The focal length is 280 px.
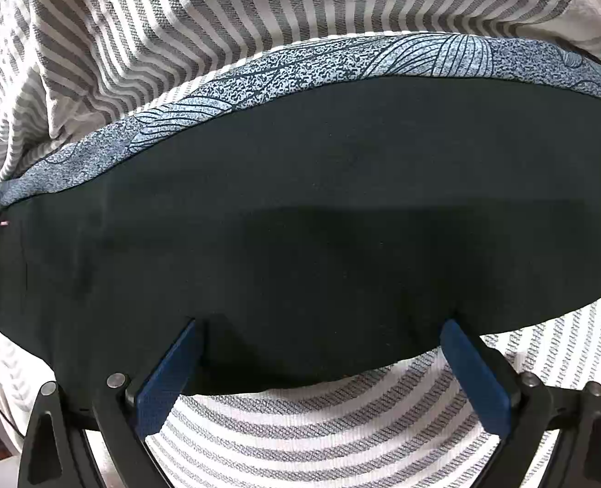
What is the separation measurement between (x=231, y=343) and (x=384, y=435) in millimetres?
78

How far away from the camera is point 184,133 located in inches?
5.71

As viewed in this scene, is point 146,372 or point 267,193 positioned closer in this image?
point 146,372

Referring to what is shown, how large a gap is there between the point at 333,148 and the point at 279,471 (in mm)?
153

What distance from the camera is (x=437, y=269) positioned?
0.102m

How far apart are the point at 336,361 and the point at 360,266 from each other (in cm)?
3.9

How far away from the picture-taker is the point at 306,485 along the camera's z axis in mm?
102

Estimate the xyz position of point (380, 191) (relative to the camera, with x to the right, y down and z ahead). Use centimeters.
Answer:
(3.2, -2.1, 11.0)

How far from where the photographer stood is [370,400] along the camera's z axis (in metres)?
0.103

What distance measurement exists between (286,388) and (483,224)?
0.106m

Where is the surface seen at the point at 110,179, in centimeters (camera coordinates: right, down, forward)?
(-12.9, -4.2, 15.8)

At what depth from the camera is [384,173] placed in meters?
0.111

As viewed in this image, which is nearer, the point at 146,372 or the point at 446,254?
the point at 146,372

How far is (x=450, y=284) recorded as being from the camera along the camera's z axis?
10.0cm

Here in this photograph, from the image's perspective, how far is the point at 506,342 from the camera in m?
0.094

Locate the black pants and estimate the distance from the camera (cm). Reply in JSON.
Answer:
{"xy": [328, 224], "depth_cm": 11.4}

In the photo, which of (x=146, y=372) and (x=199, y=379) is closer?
(x=146, y=372)

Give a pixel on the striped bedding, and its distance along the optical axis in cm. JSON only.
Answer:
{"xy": [328, 445], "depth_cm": 10.2}

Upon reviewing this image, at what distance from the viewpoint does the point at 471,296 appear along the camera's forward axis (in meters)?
0.098
